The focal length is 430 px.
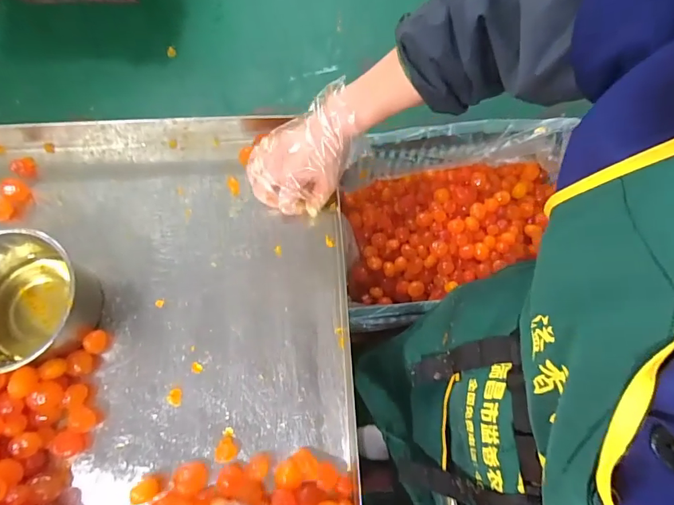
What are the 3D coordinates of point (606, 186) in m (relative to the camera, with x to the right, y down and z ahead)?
(0.151, -0.037, 0.243)

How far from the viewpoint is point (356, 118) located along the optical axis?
0.474 meters

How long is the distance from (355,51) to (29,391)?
2.109m

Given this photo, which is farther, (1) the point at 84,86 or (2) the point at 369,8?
(2) the point at 369,8

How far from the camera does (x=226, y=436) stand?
49.1 cm

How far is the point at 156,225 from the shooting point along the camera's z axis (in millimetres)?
565

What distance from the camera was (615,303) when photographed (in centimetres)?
22.5

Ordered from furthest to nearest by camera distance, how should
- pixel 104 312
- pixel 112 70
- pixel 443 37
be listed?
pixel 112 70 → pixel 104 312 → pixel 443 37

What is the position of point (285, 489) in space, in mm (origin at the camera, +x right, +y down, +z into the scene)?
(-55, 251, 455)

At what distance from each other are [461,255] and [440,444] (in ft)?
1.238

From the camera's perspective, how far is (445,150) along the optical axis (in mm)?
786

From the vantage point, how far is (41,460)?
1.532ft

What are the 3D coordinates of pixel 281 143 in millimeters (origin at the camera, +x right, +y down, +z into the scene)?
(-66, -130, 516)

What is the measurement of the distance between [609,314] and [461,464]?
0.267m

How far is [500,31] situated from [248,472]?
0.503 metres

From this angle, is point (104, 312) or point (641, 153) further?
point (104, 312)

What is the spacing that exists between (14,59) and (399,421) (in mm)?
1677

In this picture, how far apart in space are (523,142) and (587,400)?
2.031 feet

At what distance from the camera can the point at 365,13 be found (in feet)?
7.151

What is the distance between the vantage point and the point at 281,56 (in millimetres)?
1984

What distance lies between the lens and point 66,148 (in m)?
0.591

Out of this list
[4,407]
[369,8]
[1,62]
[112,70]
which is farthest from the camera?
[369,8]

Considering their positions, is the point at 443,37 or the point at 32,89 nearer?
the point at 443,37
